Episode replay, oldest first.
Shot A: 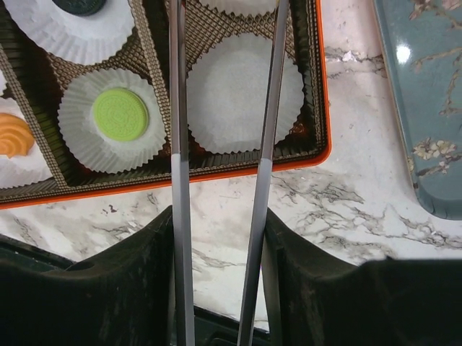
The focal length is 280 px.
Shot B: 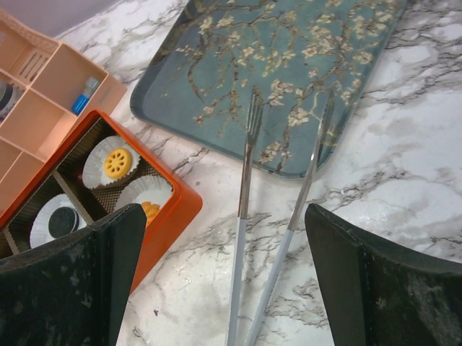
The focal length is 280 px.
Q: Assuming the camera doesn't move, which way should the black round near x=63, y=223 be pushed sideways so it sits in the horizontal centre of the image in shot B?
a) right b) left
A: a) right
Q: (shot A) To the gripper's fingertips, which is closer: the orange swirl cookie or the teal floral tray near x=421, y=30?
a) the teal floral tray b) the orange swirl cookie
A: a) the teal floral tray
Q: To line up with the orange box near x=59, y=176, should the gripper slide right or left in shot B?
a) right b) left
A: b) left
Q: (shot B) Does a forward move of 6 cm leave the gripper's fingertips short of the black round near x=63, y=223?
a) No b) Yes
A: b) Yes
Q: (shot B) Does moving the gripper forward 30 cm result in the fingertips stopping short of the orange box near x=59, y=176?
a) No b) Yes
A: a) No
